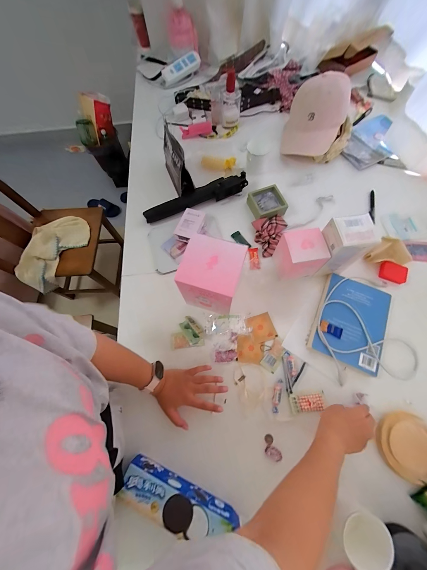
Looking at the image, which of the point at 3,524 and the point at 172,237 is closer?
the point at 3,524

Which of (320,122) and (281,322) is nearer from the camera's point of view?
(281,322)

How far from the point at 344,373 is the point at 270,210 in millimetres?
460

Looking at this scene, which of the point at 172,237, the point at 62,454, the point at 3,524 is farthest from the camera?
the point at 172,237

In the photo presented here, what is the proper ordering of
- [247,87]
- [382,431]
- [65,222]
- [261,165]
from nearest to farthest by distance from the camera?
1. [382,431]
2. [261,165]
3. [247,87]
4. [65,222]

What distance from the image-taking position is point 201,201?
669 mm

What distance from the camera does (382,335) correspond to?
0.498 meters

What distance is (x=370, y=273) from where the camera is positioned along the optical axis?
574 mm

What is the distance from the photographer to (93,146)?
156.8 centimetres

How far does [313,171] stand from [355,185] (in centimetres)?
13.7

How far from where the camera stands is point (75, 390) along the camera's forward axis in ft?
0.802

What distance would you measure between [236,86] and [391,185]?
60.6 centimetres

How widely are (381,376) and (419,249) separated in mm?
381

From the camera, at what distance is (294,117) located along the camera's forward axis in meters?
0.713

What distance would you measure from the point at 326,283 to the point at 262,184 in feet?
1.237

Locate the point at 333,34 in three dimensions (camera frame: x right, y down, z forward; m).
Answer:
(0.478, -0.999, 0.851)

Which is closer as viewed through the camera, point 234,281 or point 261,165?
point 234,281

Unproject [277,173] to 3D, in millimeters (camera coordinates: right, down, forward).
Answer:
(209, -365, 700)

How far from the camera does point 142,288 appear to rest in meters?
0.597

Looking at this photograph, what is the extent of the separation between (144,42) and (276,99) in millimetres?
858

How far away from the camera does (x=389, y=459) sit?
427 millimetres

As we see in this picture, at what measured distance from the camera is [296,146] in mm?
726

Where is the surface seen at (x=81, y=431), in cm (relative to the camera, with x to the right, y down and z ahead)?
(-14.2, 15.8, 23.0)
